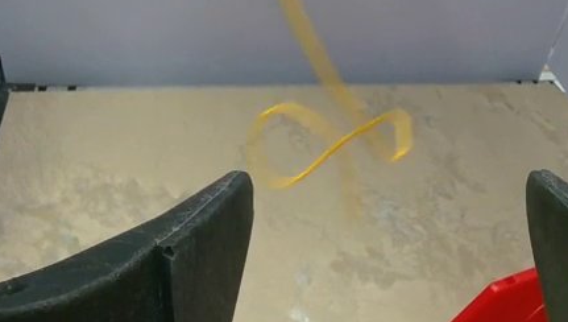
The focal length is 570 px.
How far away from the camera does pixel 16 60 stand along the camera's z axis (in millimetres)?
708

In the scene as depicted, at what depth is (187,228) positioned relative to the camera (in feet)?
0.36

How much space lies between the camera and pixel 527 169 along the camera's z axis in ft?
2.10

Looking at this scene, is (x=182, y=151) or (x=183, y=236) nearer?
(x=183, y=236)

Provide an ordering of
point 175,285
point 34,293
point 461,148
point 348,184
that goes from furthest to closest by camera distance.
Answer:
1. point 461,148
2. point 348,184
3. point 175,285
4. point 34,293

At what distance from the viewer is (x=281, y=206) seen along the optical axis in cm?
57.0

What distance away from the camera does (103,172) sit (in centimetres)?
58.8

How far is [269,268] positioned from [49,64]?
385 millimetres

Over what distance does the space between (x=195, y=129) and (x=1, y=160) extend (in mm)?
178

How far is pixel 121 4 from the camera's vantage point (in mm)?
675

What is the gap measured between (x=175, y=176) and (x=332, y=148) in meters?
0.17

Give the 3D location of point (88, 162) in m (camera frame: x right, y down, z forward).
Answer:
(-0.183, 0.000, 0.595)

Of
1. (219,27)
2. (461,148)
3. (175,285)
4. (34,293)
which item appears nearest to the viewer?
(34,293)

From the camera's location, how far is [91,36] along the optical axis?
2.286 ft

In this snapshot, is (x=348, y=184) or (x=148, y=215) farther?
(x=348, y=184)

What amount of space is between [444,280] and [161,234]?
45.1cm

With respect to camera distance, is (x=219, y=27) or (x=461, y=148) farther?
(x=219, y=27)

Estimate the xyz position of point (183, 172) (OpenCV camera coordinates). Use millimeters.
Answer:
(-95, 10, 596)

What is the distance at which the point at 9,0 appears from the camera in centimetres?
65.7

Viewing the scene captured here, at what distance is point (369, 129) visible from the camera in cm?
67.2

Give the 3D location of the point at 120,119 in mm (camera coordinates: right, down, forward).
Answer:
(-169, -45, 648)

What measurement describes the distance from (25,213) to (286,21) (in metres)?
0.35

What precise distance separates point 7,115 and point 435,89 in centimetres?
49.7
